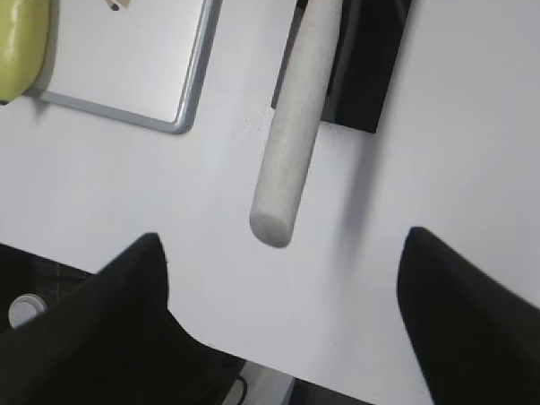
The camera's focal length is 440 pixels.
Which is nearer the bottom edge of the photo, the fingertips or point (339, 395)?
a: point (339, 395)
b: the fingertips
a: point (339, 395)
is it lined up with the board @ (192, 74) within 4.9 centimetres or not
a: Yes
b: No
b: No
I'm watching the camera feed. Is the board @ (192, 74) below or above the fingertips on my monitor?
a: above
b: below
a: above
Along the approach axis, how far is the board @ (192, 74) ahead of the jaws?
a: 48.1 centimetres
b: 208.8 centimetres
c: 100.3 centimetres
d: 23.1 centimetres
d: 23.1 centimetres
